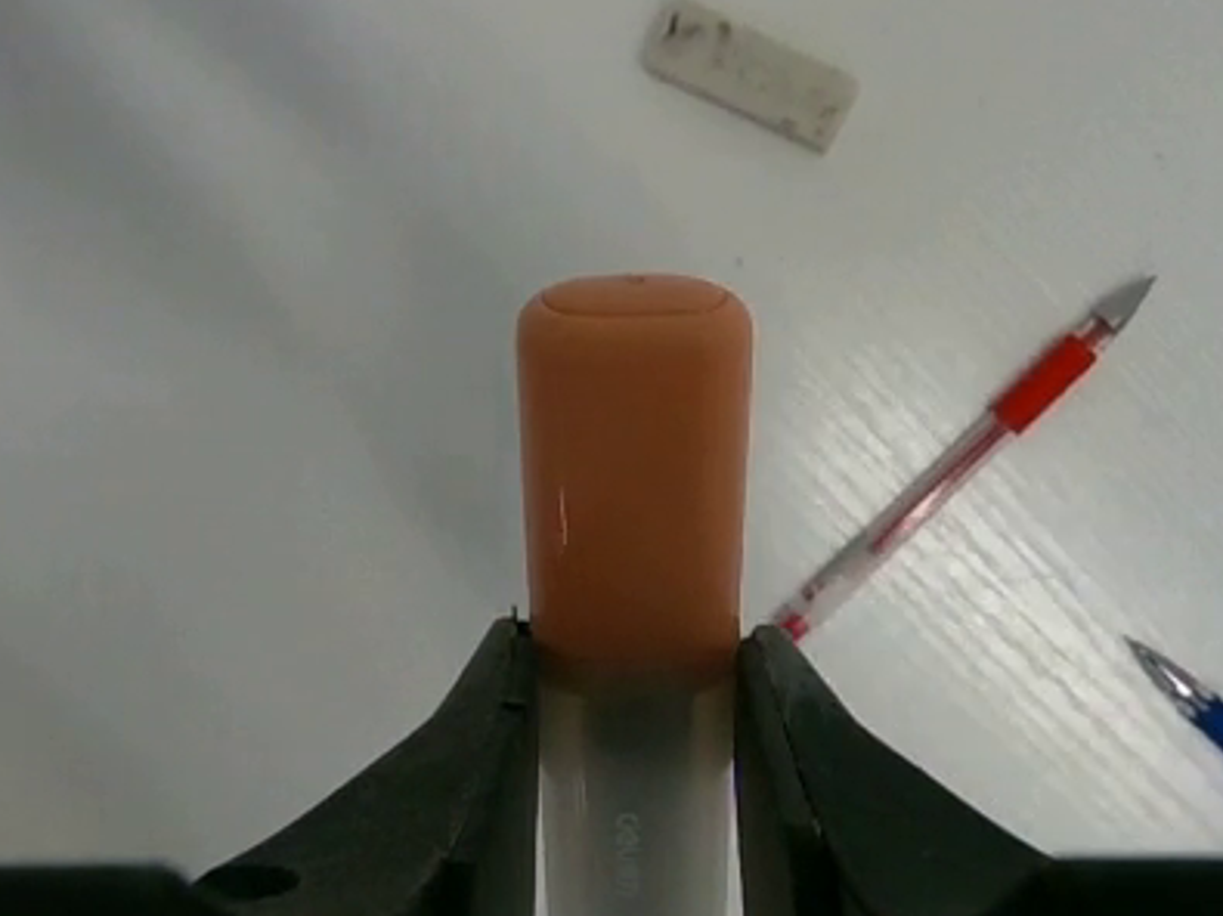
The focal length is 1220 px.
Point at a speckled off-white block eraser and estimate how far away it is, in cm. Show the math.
Pixel: (701, 51)
Opposite edges: (655, 28), (842, 117)
Apparent size = √((842 − 655)² + (117 − 28)²) = 207 px
True size ≈ 5.5 cm
Depth = focal length × true size / apparent size = 1220 × 5.5 / 207 = 32.4 cm
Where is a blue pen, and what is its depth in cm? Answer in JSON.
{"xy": [1190, 694], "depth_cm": 33.0}
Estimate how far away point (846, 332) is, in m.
0.332
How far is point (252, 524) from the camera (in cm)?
34.7
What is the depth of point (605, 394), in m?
0.117
